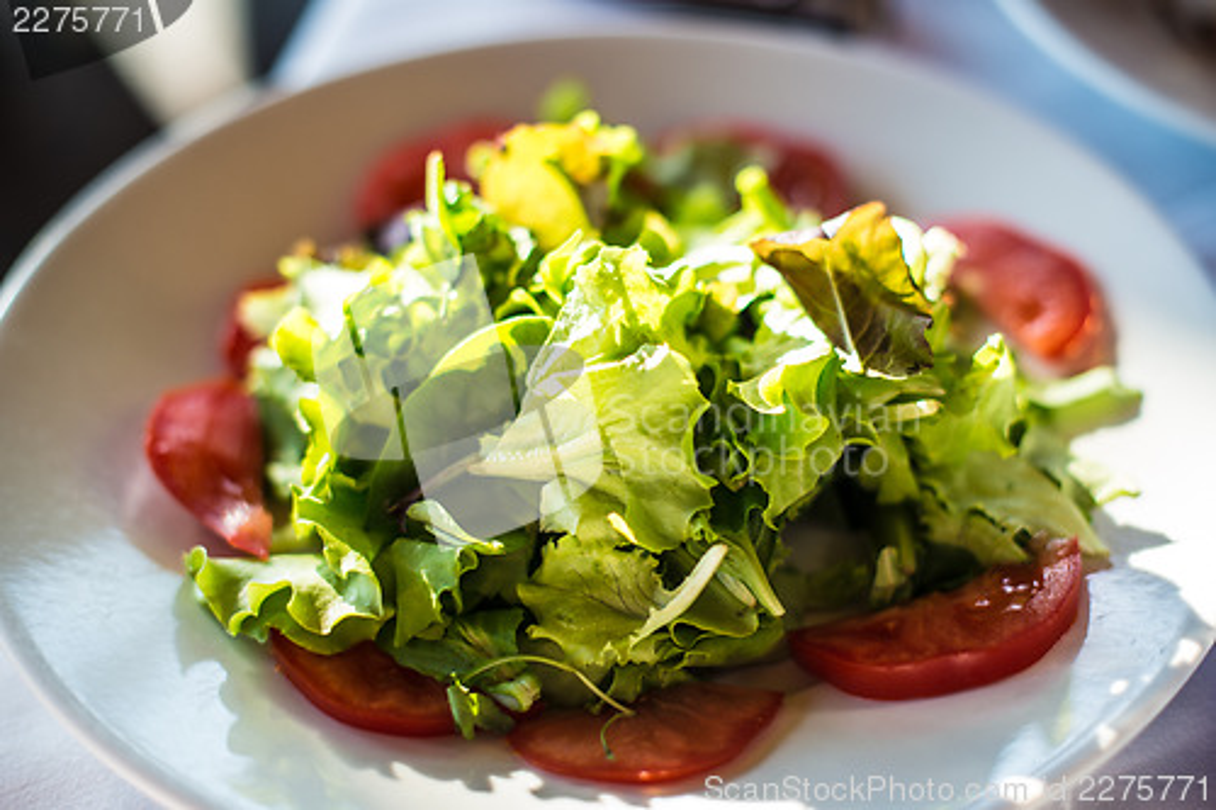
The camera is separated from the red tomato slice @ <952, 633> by 0.365 meters.
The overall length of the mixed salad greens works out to 0.165 meters.
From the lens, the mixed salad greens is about 0.356 meters away.
